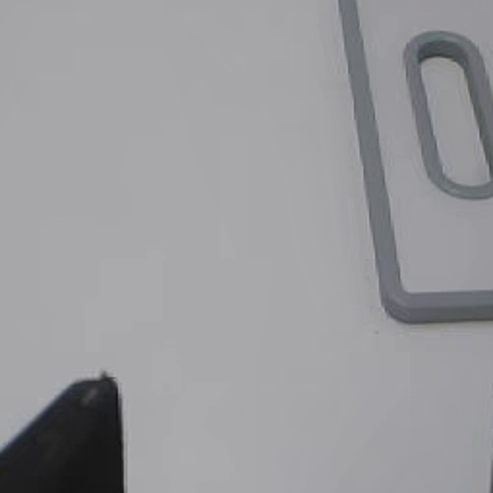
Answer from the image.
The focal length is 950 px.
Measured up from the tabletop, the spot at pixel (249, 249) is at 0 millimeters.
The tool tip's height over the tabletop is 225 millimeters.
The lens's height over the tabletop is 339 millimeters.
